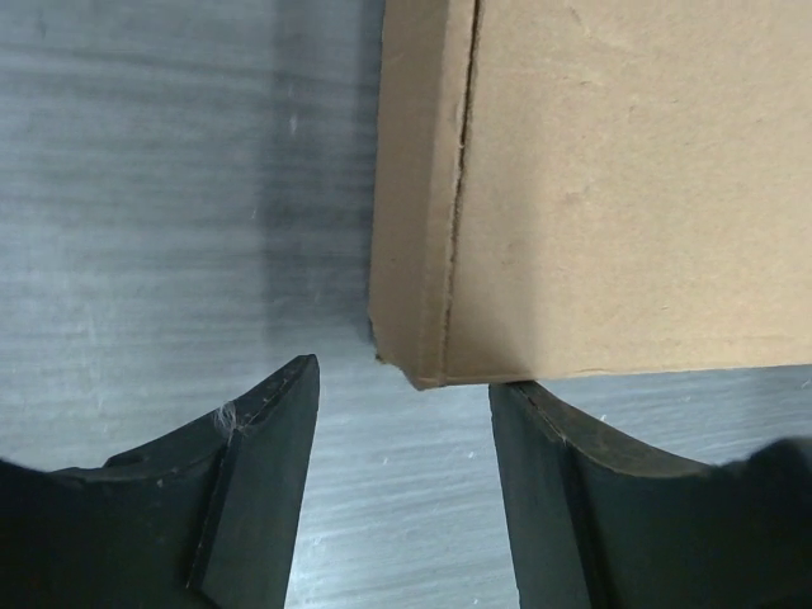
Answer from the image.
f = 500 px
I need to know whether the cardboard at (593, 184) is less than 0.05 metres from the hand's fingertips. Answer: no
